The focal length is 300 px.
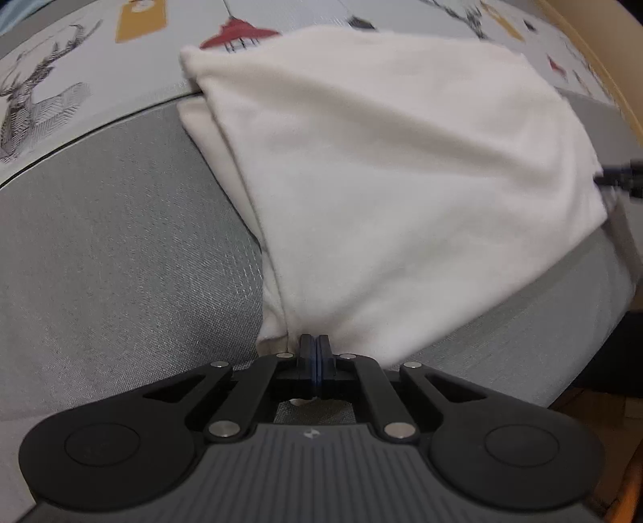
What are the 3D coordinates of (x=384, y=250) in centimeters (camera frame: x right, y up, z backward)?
(4.0, 1.1, -16.7)

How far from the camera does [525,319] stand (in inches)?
7.32

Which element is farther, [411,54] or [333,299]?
[411,54]

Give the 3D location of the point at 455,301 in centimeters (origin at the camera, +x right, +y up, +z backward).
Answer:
(8.8, -2.0, -17.2)

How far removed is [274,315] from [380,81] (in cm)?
19.3

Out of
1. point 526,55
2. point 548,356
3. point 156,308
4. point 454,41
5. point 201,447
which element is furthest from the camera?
point 526,55

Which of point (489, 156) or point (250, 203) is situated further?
point (489, 156)

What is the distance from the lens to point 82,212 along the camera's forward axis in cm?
15.1

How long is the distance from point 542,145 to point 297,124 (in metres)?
0.262

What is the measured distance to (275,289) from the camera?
0.520 feet

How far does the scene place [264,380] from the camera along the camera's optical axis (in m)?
0.085

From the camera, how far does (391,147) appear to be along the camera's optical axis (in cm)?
18.8

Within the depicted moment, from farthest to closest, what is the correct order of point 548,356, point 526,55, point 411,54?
point 526,55 → point 411,54 → point 548,356

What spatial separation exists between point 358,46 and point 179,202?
0.665 feet

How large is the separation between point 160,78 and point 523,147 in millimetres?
322

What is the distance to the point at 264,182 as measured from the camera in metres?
0.166

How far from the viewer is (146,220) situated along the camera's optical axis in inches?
6.23

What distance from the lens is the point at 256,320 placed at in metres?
0.158

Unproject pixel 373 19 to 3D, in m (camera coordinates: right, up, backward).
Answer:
(0.066, 0.277, -0.240)

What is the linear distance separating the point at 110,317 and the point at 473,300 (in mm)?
224

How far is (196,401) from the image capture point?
72 millimetres

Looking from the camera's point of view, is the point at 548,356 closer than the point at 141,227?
No

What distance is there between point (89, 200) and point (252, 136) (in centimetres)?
11.8
